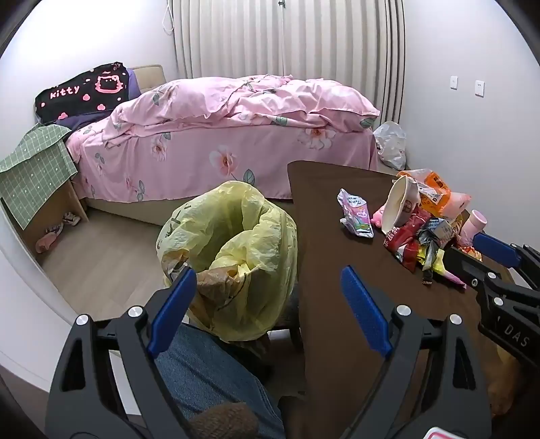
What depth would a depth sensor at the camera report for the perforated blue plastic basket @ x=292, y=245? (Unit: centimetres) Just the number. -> perforated blue plastic basket not found
